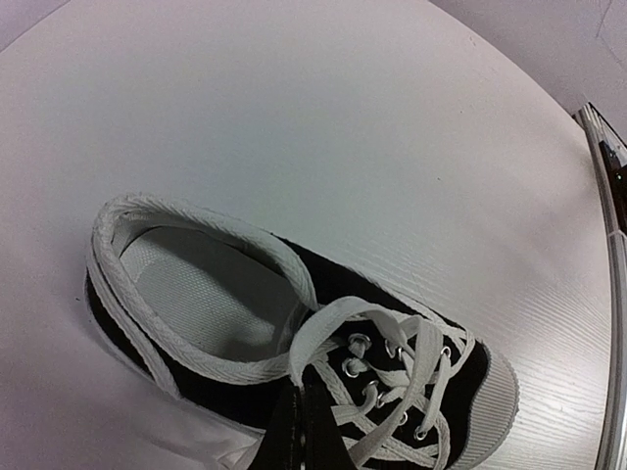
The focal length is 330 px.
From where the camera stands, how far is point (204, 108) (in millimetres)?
215

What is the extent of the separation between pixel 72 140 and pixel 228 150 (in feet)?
0.354

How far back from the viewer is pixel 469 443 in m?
0.139

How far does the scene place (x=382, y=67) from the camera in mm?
294

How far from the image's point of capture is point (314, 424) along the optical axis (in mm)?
71

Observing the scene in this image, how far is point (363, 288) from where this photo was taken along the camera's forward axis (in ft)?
0.470

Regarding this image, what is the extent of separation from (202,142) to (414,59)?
0.840 feet

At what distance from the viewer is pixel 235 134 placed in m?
0.214

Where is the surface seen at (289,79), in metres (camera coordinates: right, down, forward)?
(-0.011, -0.119, 0.249)

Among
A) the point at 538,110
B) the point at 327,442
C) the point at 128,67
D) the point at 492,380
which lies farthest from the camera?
the point at 538,110

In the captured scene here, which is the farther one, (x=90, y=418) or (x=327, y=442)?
(x=90, y=418)

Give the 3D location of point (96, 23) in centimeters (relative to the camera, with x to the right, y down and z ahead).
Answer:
(-18.5, -18.3, 21.9)

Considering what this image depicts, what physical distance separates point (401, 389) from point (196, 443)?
0.341 feet

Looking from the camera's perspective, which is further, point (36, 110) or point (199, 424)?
point (36, 110)

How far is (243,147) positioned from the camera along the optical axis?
21.2 centimetres

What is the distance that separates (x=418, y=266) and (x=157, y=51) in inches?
10.13

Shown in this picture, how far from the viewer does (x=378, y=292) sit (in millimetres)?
145
